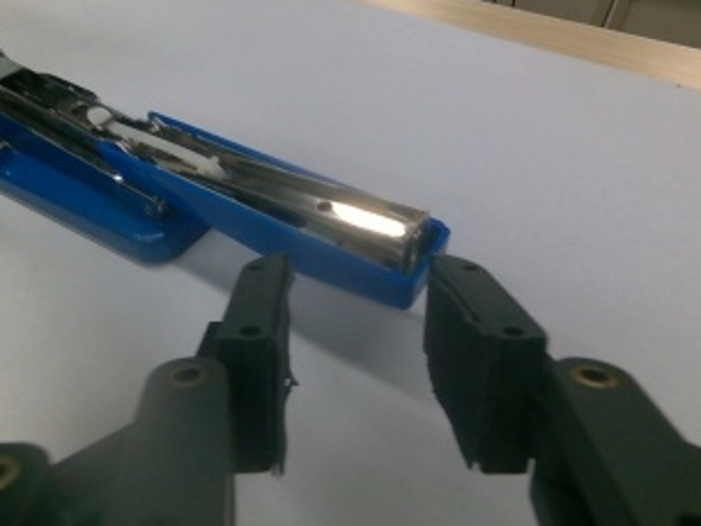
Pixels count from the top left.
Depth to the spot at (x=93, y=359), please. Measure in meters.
I'd say 0.139 meters.

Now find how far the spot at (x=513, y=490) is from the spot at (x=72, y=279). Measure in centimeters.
About 14.4 centimeters, straight-line.

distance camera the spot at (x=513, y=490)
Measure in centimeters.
Somewhere near 12.1 centimeters.

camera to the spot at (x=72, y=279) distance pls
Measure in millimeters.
It's 159 millimeters away.

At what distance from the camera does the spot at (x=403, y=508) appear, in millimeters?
117 millimeters or so.

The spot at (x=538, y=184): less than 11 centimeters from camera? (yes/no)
No

